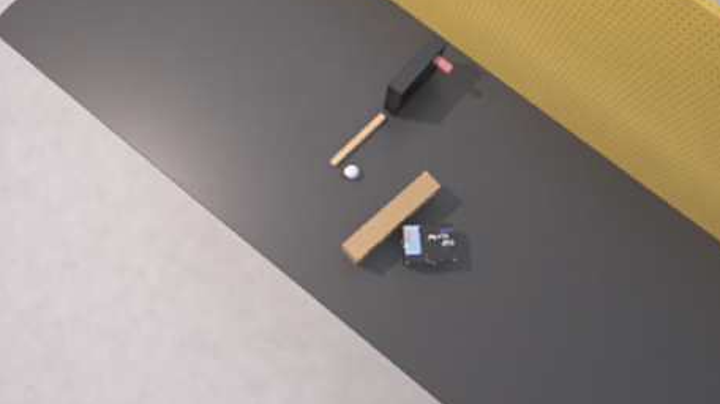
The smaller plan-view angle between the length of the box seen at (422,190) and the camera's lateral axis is 42°.
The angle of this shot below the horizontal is 76°.
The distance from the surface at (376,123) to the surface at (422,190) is 18.9 centimeters.
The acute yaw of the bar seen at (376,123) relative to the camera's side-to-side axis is 45°.
